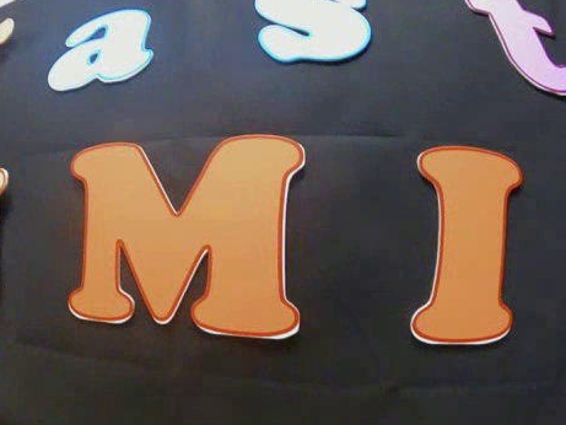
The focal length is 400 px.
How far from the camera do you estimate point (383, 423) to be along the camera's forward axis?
481mm

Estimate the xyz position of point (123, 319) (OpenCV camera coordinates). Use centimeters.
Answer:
(-23.1, 17.6, 52.6)

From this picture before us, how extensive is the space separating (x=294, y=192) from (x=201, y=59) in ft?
0.944

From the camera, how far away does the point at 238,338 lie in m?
0.508

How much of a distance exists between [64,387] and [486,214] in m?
0.728

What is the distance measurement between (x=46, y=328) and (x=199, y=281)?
11.66 inches

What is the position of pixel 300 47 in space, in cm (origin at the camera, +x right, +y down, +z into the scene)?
(4.0, -28.7, 56.1)

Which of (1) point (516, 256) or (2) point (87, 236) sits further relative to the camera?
(2) point (87, 236)

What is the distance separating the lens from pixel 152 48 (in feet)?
1.993

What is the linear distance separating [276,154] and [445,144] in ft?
0.767

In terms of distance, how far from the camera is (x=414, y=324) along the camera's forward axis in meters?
0.486

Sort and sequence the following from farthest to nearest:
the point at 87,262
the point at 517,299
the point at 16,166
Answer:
the point at 16,166, the point at 87,262, the point at 517,299

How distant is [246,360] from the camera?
0.505 meters

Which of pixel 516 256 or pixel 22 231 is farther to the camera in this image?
pixel 22 231

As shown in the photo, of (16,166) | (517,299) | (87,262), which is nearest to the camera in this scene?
(517,299)

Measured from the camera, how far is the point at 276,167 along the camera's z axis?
0.525 m

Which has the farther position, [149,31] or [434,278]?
[149,31]

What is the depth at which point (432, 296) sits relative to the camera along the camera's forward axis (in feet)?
1.598

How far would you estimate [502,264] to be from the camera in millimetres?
482

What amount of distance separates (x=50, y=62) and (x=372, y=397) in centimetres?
88.1

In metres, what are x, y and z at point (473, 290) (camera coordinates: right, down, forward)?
(0.262, 0.103, 0.482)

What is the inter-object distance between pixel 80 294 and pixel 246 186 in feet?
1.030

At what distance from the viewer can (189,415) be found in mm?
511
